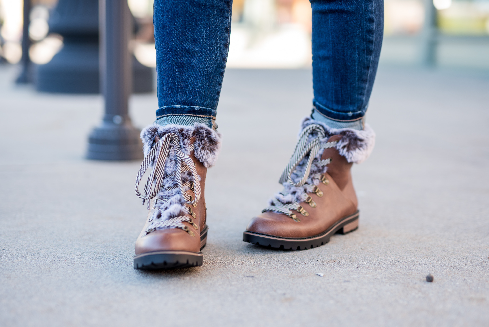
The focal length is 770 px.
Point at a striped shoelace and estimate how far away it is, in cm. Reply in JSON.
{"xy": [158, 181], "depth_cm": 120.6}
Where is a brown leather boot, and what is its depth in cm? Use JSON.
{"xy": [175, 195], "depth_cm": 119.6}
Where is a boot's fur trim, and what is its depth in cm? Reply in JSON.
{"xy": [169, 179], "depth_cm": 121.1}
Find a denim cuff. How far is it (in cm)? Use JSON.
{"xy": [186, 111], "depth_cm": 122.6}
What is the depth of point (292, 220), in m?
1.280
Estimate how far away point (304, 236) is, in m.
1.286
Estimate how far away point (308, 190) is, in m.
1.329
